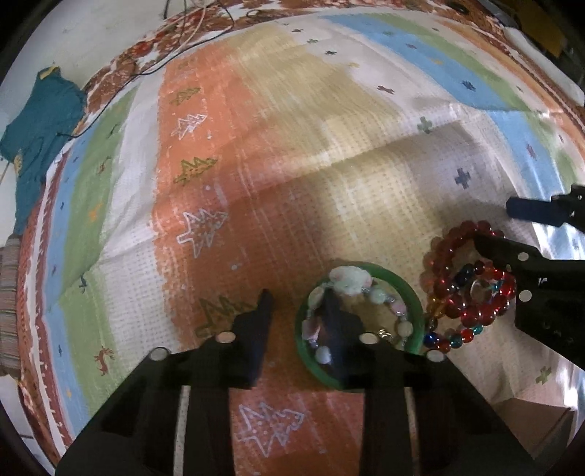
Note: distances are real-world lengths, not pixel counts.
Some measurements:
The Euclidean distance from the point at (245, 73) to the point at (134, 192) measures 0.184 m.
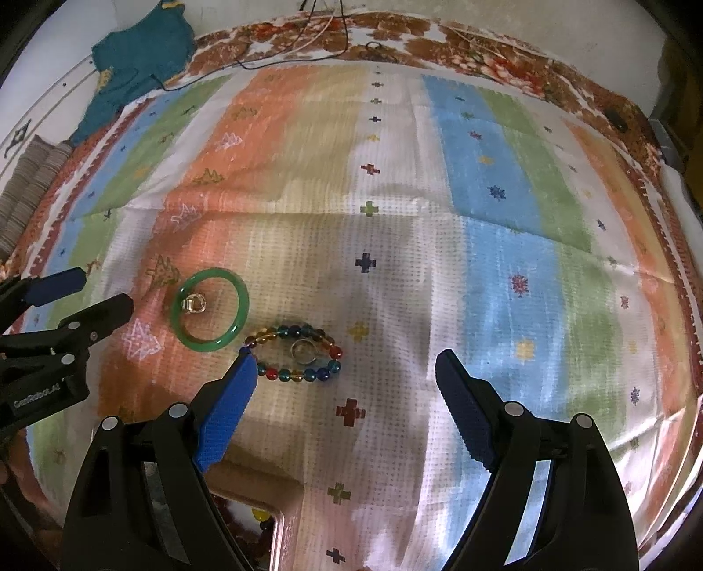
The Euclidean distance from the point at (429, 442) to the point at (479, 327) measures 0.095 m.
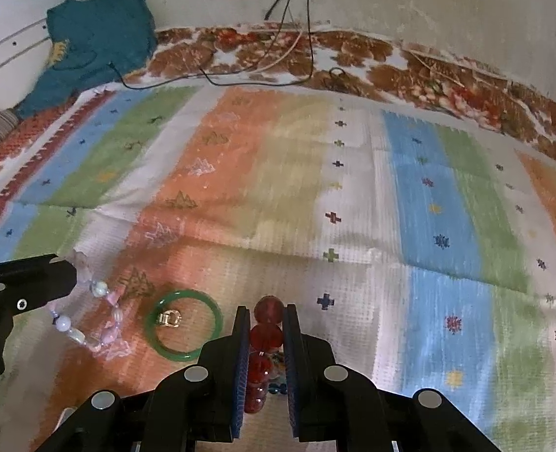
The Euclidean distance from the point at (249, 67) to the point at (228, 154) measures 0.365 m.
